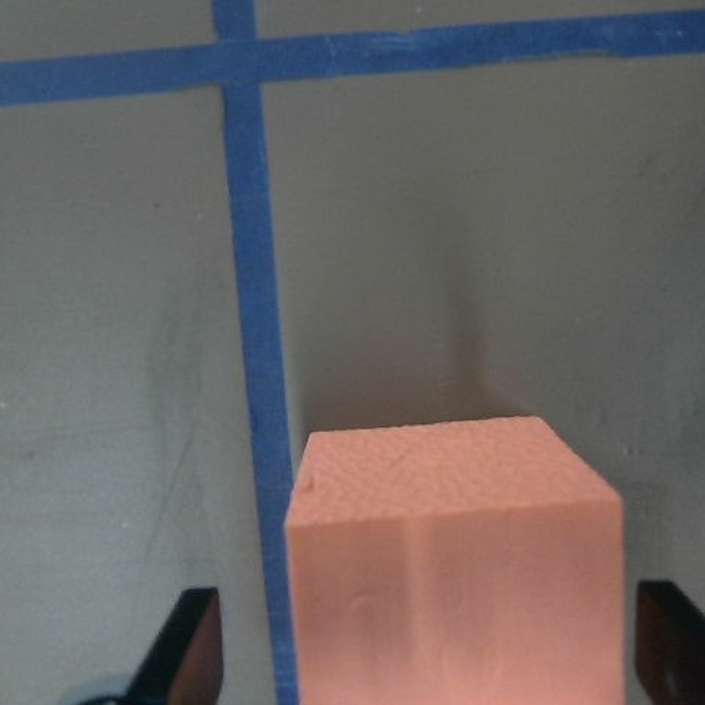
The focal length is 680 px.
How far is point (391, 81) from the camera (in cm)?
16.3
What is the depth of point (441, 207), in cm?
16.7
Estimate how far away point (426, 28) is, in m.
0.161
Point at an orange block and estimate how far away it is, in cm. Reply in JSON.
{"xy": [456, 547], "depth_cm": 12.0}
